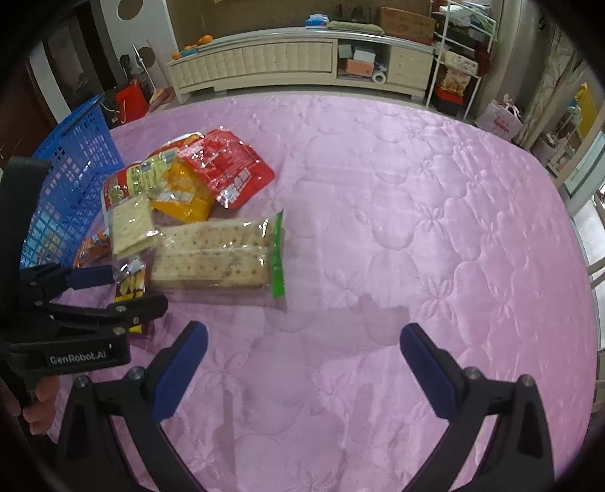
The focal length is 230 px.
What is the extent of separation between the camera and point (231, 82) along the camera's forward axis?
1117 millimetres

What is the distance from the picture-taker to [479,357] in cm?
12.2

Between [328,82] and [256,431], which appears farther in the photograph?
[328,82]

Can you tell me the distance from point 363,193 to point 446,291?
10.8 centimetres

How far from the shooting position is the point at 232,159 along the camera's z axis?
0.188m

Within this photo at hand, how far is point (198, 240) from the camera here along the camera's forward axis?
0.164 meters

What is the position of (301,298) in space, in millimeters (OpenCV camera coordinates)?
(-1, 27, 154)

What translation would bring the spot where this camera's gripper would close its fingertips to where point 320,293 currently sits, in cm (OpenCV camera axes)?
(1.0, -1.2, 2.5)

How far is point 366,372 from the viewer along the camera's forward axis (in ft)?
0.422

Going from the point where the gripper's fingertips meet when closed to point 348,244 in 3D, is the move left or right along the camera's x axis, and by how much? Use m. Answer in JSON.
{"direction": "right", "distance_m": 0.033}

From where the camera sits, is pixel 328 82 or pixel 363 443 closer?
pixel 363 443

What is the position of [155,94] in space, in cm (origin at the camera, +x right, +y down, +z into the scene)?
(-122.2, -135.1, 125.4)

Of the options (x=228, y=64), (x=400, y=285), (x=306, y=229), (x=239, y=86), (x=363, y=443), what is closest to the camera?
(x=363, y=443)

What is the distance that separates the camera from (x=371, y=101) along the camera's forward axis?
276 mm

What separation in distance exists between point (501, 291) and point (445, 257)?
0.065 meters

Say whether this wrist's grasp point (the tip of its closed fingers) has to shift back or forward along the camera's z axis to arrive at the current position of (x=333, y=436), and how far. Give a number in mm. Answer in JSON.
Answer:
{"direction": "back", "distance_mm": 19}

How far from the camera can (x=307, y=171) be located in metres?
0.208

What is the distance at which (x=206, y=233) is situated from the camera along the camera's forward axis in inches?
6.55

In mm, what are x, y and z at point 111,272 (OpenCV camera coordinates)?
(-157, 12, 141)

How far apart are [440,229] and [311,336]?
138 millimetres

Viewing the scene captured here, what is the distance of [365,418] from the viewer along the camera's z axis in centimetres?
11.4

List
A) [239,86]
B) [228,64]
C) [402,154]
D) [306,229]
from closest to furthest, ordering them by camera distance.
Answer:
1. [306,229]
2. [402,154]
3. [228,64]
4. [239,86]

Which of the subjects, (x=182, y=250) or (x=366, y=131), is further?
(x=366, y=131)

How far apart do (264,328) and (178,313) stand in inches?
2.67

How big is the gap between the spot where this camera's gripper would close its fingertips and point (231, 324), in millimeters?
53

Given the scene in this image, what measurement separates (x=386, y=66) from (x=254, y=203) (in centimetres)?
140.9

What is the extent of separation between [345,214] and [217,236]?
0.333 feet
